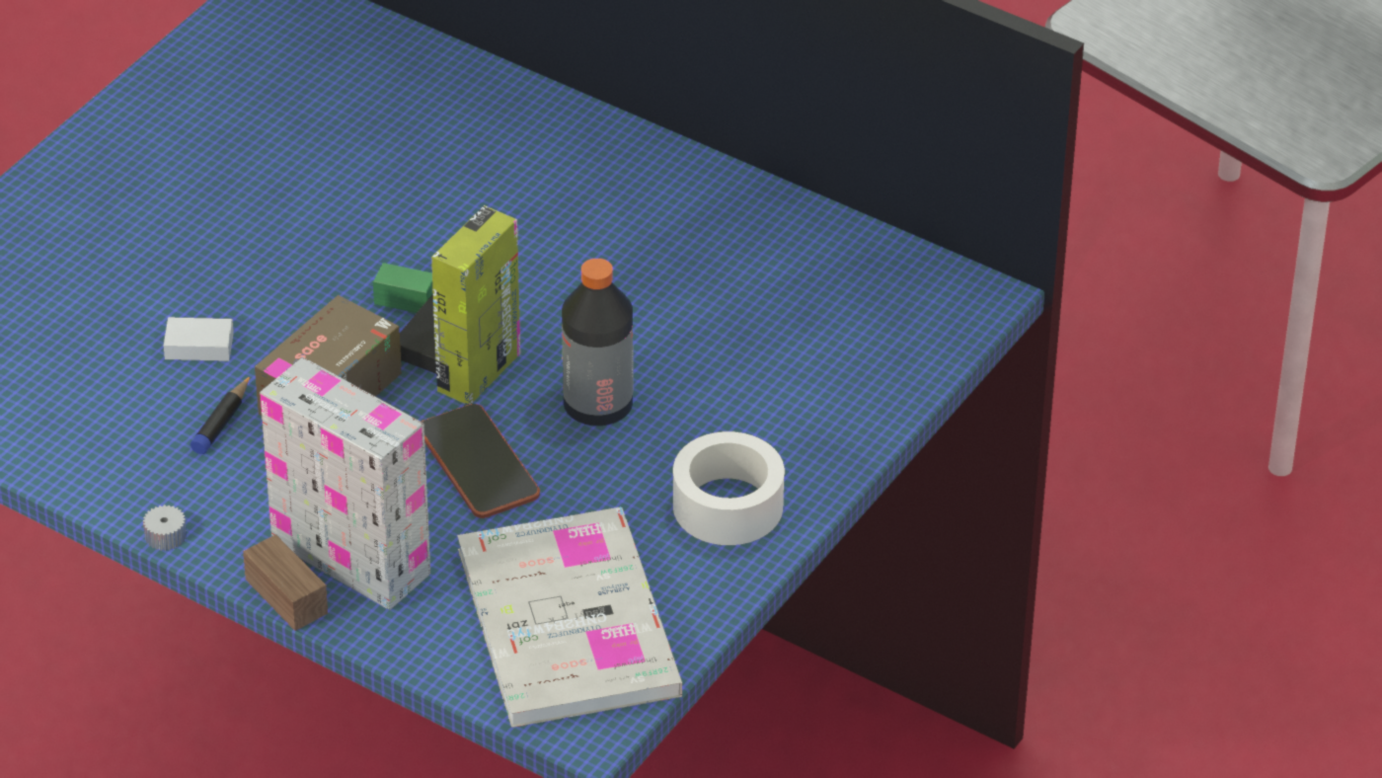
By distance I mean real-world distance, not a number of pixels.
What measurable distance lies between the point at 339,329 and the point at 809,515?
0.503 meters

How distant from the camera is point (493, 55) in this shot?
4.829 m

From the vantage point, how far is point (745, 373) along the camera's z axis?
4470mm

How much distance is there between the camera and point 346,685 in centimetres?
509.4

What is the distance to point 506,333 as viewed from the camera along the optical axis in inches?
174.88

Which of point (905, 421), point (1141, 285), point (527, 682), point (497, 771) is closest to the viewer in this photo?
point (527, 682)

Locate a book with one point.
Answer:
(569,617)

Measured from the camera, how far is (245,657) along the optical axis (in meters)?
5.125

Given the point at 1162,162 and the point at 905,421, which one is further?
the point at 1162,162

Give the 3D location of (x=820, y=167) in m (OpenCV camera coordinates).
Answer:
(0.134, -0.229, 4.642)

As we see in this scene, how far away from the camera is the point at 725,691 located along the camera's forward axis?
16.705 ft

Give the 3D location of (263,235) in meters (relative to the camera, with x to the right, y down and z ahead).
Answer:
(-0.440, -0.158, 4.614)

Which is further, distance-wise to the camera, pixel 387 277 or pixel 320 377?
pixel 387 277

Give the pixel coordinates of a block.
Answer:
(402,287)

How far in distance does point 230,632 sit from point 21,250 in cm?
71.6

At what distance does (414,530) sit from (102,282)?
549mm

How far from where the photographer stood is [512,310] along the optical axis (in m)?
4.434

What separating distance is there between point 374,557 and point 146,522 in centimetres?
24.2

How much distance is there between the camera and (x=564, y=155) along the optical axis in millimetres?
4710
